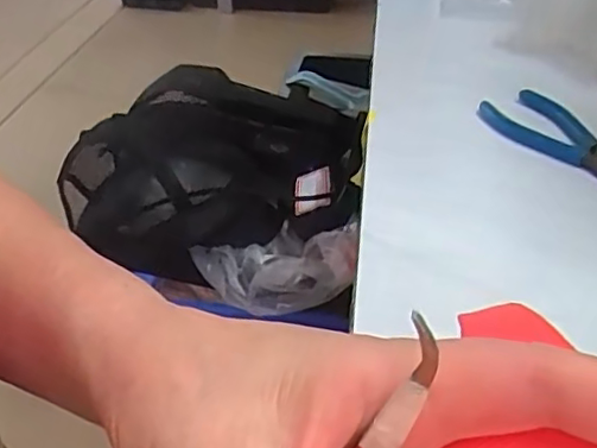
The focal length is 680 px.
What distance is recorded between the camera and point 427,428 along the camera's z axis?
157mm

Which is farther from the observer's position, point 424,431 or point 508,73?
point 508,73

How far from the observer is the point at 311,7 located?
2.79 metres

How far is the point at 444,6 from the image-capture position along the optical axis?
2.115ft

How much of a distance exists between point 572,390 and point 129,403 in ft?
0.34

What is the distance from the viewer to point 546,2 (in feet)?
1.82

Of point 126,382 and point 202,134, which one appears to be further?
point 202,134

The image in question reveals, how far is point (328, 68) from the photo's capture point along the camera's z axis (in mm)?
1266

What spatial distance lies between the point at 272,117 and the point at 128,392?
558 mm

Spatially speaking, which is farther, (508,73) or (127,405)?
(508,73)

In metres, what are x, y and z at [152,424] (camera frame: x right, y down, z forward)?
(-0.036, 0.049, 0.165)

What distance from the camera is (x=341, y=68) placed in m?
1.26

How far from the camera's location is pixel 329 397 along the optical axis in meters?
0.16

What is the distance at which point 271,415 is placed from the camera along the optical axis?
6.33 inches

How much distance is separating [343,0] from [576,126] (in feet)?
7.82

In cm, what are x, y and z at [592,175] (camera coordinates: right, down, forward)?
(17.7, -2.9, 41.2)

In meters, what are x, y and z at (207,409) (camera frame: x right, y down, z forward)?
(-0.022, 0.044, 0.161)

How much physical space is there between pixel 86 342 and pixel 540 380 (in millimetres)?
126

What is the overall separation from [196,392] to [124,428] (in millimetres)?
24

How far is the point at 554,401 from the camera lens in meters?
0.14

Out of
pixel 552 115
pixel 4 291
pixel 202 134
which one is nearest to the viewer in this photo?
pixel 4 291

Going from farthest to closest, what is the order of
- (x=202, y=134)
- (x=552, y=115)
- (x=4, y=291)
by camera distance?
1. (x=202, y=134)
2. (x=552, y=115)
3. (x=4, y=291)

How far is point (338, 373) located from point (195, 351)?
0.127 ft
